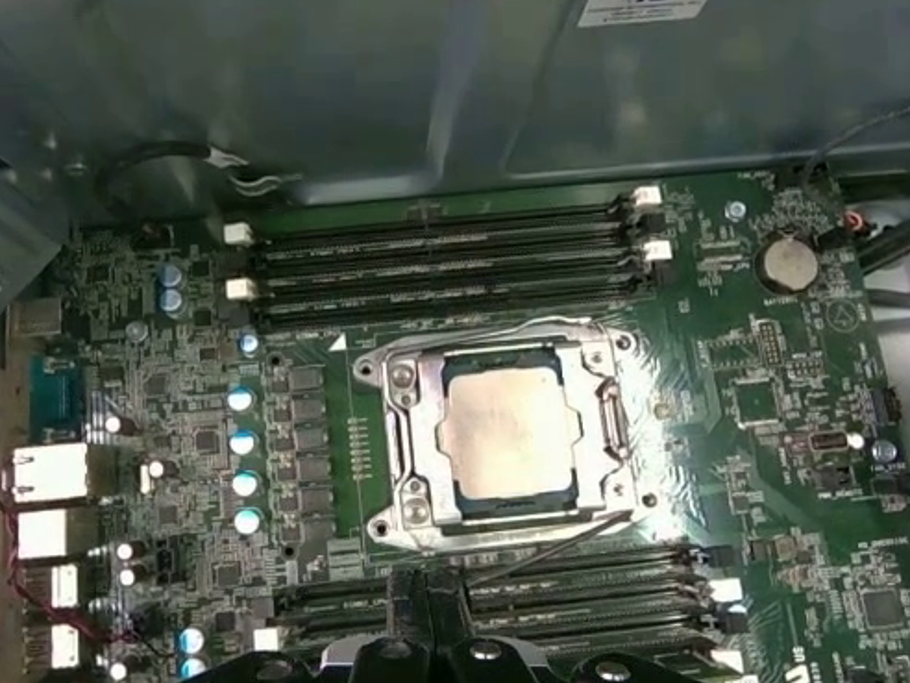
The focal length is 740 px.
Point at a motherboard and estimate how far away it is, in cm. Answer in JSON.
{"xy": [296, 404], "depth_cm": 25.8}
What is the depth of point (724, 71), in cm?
21.2
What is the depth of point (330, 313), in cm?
26.9
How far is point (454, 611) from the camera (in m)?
0.131
